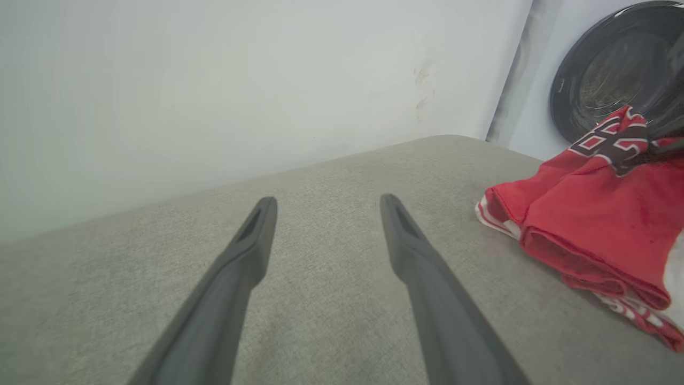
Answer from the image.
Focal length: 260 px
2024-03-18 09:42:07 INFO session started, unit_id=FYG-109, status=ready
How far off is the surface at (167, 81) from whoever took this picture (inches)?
15.6 in.
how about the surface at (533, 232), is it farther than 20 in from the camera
No.
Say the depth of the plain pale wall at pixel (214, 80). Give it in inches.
17.1 in.
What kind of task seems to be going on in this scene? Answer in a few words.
Handling laundry, perhaps folding it
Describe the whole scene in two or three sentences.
Two dark gripper fingers reach over a grey, fabric-like surface with a plain pale wall behind it. On the right lies a bunched-up red garment with black and white markings. Behind the garment is a white surface with a round, dark, door-like part, resembling a washing machine or dryer.
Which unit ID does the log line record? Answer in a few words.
FYG-109
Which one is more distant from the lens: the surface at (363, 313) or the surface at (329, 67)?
The surface at (329, 67).
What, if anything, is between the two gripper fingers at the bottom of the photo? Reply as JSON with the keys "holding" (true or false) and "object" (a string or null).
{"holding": false, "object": null}
